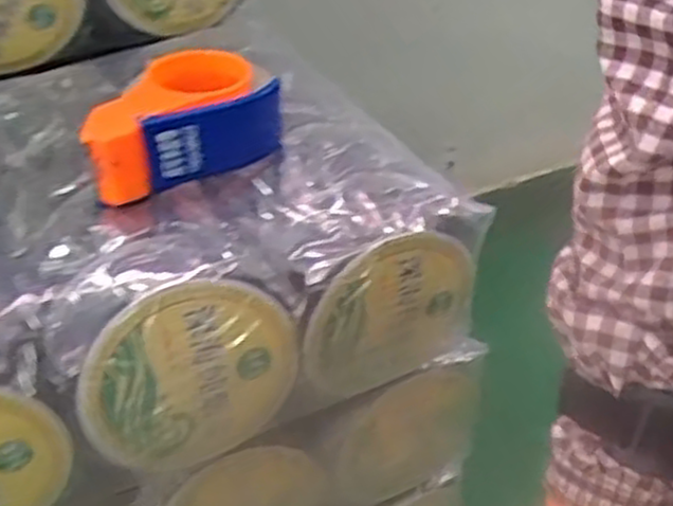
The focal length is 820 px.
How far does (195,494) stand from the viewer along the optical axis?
653 mm

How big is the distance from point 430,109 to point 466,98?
13.2 cm

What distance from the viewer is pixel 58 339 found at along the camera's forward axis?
550mm

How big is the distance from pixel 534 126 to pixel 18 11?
1239 millimetres

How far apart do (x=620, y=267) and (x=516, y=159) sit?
4.918 feet

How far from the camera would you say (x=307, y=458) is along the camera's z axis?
70.4 cm

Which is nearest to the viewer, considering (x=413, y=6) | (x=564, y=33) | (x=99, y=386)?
(x=99, y=386)

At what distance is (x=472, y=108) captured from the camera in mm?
1698

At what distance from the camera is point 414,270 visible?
0.62 metres

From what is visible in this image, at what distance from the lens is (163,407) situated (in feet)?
1.90

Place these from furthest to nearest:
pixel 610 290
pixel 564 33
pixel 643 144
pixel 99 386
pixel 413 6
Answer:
pixel 564 33
pixel 413 6
pixel 99 386
pixel 610 290
pixel 643 144

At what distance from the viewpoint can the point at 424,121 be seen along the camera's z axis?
5.153ft

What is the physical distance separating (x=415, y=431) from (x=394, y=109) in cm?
84.8

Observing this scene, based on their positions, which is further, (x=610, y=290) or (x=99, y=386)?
(x=99, y=386)

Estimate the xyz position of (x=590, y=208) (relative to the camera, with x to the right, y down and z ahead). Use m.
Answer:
(0.102, -0.018, 0.326)

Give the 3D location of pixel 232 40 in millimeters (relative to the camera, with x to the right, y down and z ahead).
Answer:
(-102, -209, 831)

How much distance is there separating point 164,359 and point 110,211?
0.391 feet

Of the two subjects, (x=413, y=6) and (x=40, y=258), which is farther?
(x=413, y=6)

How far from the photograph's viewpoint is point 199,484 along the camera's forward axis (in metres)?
0.65

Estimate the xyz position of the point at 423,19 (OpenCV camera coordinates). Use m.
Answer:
(0.154, -0.409, 1.464)

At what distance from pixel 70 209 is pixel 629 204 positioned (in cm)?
43.7

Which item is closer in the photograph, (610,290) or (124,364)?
(610,290)

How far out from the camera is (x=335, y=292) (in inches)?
23.18
